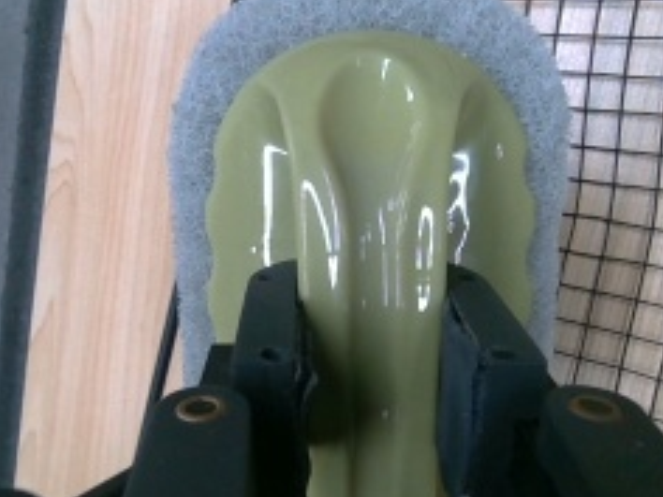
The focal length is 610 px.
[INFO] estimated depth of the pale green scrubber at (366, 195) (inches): 3.5
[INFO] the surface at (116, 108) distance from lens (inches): 12.9
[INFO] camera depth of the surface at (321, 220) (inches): 3.5
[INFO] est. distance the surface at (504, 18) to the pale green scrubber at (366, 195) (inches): 1.6
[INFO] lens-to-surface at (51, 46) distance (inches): 46.3
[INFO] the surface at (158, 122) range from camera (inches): 12.3
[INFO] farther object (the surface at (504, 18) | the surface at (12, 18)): surface at (12, 18)
